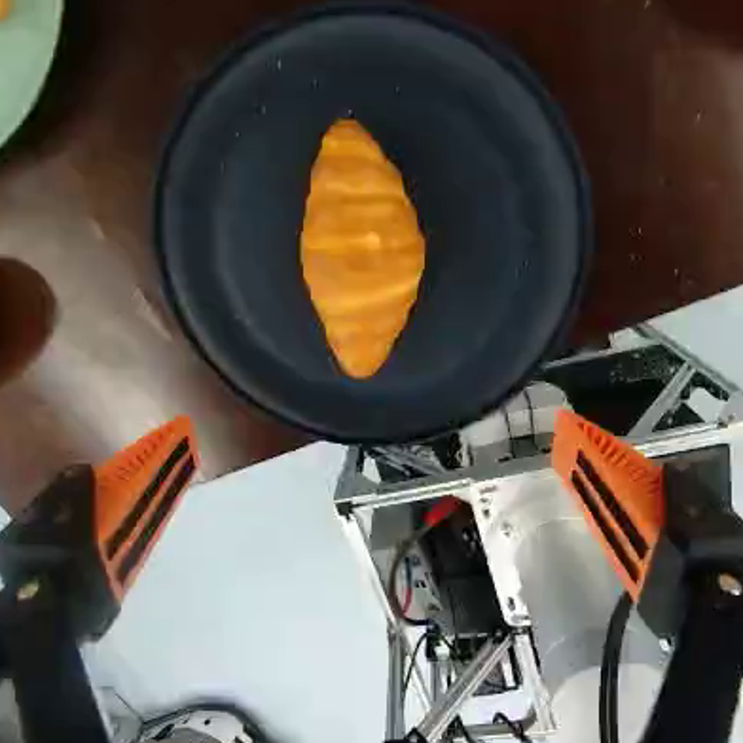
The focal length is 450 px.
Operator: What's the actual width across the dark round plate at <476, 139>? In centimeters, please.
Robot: About 23.3 cm across.
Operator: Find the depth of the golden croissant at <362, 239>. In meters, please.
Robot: Around 0.216 m.
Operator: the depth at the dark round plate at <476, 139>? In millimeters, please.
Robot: The dark round plate at <476, 139> sits about 228 mm away.
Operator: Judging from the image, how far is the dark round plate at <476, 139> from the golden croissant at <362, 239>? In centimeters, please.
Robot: Looks like 7.9 cm.
